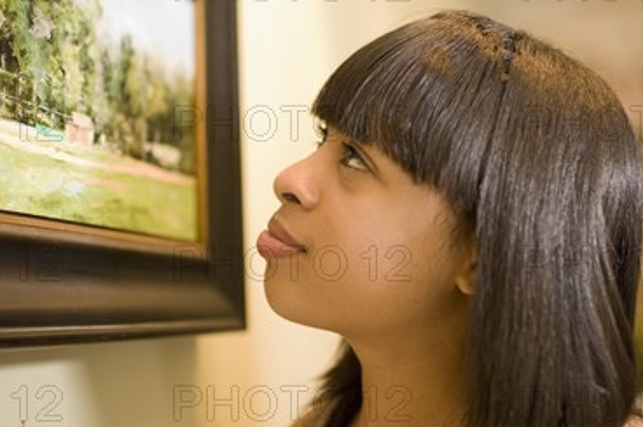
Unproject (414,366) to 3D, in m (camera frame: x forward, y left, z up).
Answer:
(1.14, -0.12, -0.20)

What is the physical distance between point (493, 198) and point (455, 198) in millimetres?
46

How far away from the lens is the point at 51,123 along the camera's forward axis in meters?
0.96

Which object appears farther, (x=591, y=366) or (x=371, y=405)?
(x=371, y=405)

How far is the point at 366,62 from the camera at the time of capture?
1072 millimetres

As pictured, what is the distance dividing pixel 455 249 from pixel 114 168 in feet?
1.40

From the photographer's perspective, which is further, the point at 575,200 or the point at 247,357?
the point at 247,357

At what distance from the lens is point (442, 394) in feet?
3.73

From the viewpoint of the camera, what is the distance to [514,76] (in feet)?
3.41

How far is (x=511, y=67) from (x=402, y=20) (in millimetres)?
1398

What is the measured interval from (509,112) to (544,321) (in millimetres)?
241

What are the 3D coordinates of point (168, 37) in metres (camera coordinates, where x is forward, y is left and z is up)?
(1.24, 0.22, 0.25)

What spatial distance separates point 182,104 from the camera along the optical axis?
127cm

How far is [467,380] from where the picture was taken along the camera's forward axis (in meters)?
1.03

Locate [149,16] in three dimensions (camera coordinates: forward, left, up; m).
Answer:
(1.19, 0.23, 0.27)

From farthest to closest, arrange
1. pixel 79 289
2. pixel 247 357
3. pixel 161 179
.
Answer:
pixel 247 357 > pixel 161 179 > pixel 79 289

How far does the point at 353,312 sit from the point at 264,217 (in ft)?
1.87

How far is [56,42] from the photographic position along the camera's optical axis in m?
0.98

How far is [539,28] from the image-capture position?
424cm

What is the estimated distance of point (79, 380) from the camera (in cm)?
105

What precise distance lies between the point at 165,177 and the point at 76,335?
1.06 feet

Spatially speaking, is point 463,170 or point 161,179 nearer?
point 463,170

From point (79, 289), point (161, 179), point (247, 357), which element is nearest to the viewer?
point (79, 289)
